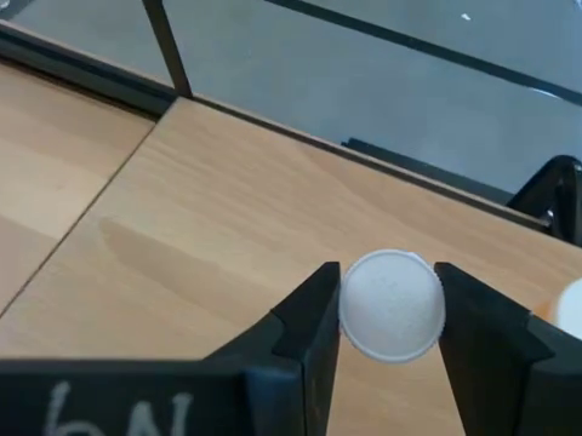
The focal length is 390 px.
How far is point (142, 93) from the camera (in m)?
0.268
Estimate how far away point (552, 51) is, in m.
1.685
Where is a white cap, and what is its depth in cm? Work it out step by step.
Location: (391, 298)
Opposite edges: (391, 250), (391, 362)
Apparent span = 362 - 250 = 112 px
True span: about 2.6 cm
Distance from the camera = focal length * true span / apparent span = 390 * 2.6 / 112 = 9.1 cm
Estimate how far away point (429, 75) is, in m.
1.532
